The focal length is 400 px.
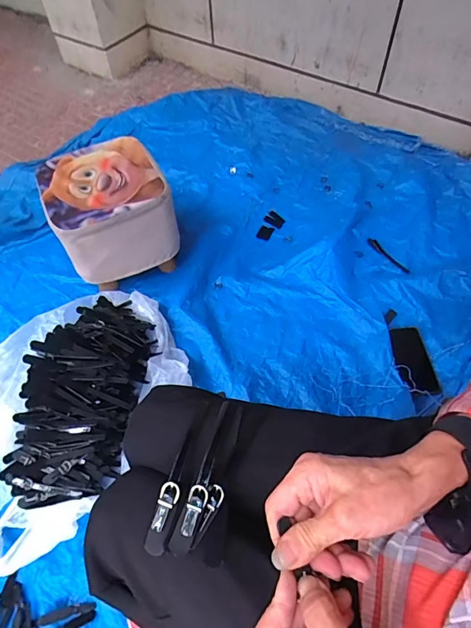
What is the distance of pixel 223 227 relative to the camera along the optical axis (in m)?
1.140

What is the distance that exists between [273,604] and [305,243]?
3.001 feet

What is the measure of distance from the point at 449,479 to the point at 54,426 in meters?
0.683

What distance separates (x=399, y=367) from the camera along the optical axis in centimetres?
84.8

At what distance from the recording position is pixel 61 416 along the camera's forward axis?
2.453 feet

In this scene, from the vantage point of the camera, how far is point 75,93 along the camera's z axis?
1.608 meters

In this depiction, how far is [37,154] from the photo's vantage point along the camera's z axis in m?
1.442

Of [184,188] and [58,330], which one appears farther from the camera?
[184,188]

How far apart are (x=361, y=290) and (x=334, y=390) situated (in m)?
0.270

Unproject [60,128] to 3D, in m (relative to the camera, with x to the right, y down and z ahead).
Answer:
(-0.628, -0.664, 1.445)

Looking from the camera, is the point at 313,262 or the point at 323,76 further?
the point at 323,76

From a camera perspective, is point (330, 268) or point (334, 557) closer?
point (334, 557)

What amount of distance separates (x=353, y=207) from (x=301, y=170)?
9.31 inches

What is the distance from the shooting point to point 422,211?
115.1 centimetres

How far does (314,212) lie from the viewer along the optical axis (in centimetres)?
117.0

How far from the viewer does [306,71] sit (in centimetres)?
137.5

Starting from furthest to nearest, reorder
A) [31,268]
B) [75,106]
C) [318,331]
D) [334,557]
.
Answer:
[75,106] > [31,268] > [318,331] > [334,557]

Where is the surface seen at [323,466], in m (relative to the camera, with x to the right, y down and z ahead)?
(0.061, 0.105, 0.277)

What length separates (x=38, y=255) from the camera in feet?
3.710

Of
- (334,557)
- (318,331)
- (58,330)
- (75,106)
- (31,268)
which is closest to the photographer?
(334,557)

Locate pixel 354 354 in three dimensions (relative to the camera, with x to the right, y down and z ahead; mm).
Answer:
(265, 91, 902)

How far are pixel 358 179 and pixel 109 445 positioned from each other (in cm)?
100.6

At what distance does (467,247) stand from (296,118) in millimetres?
711
